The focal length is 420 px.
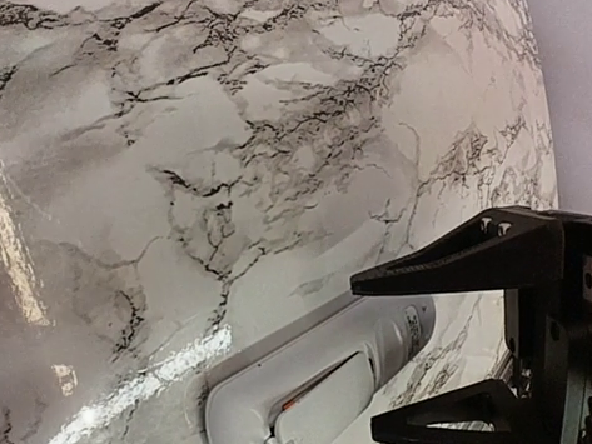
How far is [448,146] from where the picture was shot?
27.3cm

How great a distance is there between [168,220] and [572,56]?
61.6 cm

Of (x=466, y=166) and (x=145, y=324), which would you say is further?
(x=466, y=166)

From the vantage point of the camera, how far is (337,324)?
176 millimetres

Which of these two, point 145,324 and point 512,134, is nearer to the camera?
point 145,324

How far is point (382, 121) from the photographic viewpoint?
8.54 inches

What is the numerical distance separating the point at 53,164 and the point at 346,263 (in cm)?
13.3

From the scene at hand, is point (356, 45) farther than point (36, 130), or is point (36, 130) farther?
point (356, 45)

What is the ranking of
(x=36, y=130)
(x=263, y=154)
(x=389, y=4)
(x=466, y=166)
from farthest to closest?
(x=466, y=166), (x=389, y=4), (x=263, y=154), (x=36, y=130)

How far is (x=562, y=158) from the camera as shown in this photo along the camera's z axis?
1.800 feet

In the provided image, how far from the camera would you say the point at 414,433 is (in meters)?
0.156

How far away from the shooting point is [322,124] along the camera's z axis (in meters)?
0.184

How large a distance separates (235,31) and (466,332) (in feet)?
0.864

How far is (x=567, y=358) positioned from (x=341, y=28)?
17.7cm

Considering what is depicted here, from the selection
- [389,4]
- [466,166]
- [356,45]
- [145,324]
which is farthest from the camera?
[466,166]

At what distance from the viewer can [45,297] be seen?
0.342 feet

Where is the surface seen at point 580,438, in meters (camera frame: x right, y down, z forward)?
(0.112, 0.083, 0.125)

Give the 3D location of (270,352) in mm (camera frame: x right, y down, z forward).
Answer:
(-10, 52, 163)

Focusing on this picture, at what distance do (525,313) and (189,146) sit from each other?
157mm

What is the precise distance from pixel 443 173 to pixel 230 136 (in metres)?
0.168

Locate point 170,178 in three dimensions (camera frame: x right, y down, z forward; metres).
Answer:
(-0.041, -0.015, 0.134)

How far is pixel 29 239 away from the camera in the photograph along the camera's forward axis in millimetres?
102

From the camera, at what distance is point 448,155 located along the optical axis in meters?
0.273
